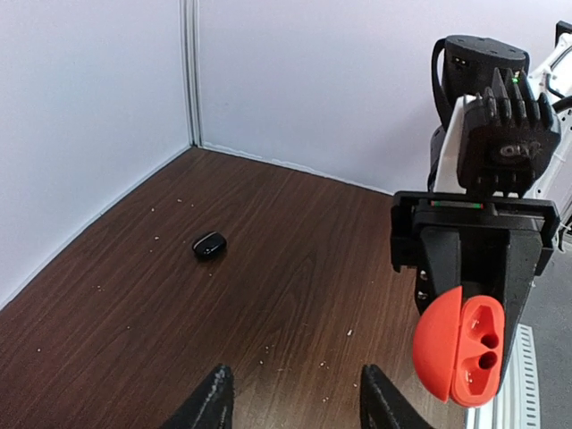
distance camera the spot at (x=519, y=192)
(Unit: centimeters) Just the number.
10.4
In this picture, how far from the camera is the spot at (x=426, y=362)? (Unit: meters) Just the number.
0.097
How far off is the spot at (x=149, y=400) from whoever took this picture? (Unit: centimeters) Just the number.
28.6
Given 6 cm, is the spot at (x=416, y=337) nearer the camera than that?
No
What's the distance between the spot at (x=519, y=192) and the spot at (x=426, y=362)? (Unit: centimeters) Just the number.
8.1
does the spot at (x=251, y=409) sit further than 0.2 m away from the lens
Yes
